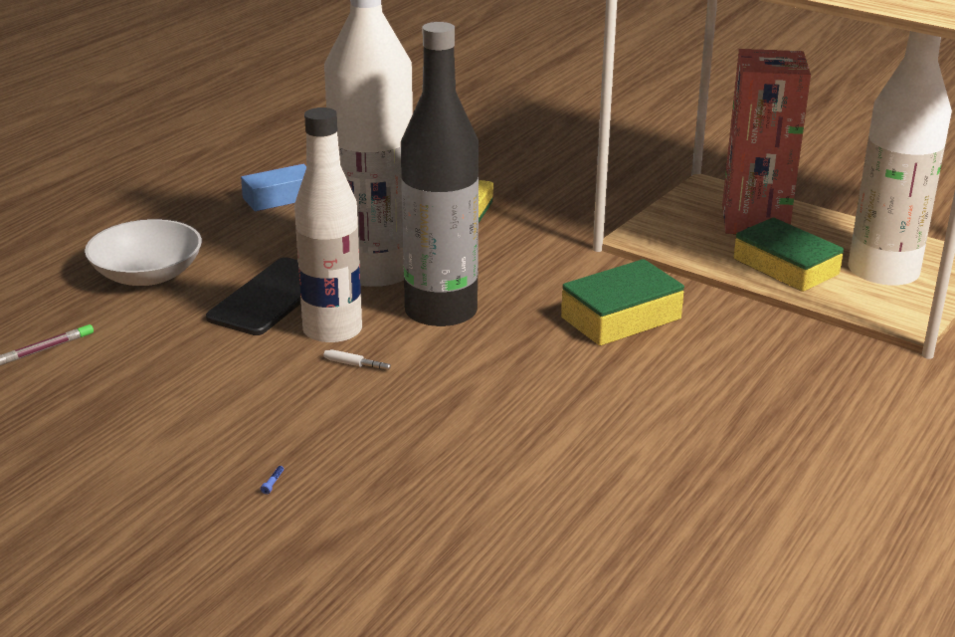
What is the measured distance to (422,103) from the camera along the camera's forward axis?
130.0 cm

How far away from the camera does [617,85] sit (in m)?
1.982

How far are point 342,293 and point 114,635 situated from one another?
0.442 metres

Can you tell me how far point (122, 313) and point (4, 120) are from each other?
581 mm

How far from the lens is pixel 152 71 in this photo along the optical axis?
2.021 m

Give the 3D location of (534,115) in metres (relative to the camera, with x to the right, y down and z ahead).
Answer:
(0.078, -0.278, 1.879)

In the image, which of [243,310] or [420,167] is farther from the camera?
[243,310]

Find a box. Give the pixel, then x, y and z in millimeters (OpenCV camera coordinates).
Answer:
(765, 136), at (313, -197, 1491)

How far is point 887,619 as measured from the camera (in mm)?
1028

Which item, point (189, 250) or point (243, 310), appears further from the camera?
point (189, 250)

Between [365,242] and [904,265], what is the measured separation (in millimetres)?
568

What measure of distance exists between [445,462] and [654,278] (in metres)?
0.337

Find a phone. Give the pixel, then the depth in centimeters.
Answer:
[261,300], 142.1 centimeters

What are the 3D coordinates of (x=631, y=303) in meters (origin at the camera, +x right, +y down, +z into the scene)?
(0.152, -0.015, 1.357)

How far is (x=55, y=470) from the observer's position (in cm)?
118.2

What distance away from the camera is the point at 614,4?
1.393 metres

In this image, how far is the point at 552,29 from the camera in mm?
2194

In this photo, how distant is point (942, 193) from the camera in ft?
5.486

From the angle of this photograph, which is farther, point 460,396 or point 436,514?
point 460,396
